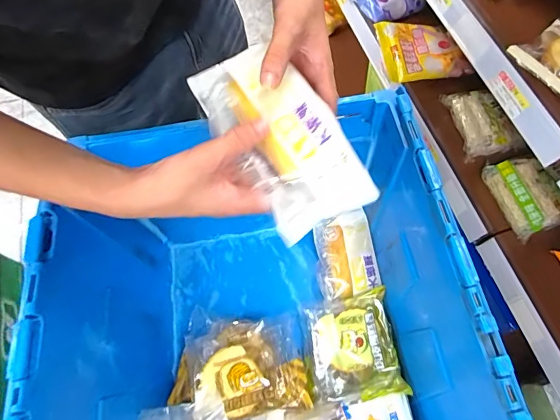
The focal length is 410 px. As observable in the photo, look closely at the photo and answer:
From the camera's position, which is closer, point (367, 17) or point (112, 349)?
point (112, 349)

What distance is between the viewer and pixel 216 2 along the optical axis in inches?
22.93

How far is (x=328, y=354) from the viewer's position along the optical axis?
577mm

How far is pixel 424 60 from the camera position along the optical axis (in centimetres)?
81.1

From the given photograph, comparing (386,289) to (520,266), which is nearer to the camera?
(386,289)

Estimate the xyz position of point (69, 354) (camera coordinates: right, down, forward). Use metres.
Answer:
(-0.201, 0.136, 0.438)

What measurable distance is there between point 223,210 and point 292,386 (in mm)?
324

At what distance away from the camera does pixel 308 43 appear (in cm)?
34.5

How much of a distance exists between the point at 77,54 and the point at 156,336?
39.7 centimetres

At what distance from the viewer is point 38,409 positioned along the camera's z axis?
38.7 cm

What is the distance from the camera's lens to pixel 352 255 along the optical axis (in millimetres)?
636

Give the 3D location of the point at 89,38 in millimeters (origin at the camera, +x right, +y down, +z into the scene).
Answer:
(-164, -152, 361)

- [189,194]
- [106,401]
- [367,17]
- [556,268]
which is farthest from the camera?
[367,17]

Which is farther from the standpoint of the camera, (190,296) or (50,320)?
(190,296)

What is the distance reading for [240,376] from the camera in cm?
58.2

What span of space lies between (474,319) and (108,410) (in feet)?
1.287

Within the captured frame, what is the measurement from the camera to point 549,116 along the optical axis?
1.560 ft

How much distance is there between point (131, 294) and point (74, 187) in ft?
0.925

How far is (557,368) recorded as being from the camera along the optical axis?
2.080 ft

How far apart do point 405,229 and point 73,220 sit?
1.238 ft

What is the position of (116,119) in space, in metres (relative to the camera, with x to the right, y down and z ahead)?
(-0.194, -0.112, 0.508)

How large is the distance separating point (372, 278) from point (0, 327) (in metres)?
0.944

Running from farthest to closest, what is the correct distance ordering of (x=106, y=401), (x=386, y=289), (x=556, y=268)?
(x=556, y=268)
(x=386, y=289)
(x=106, y=401)
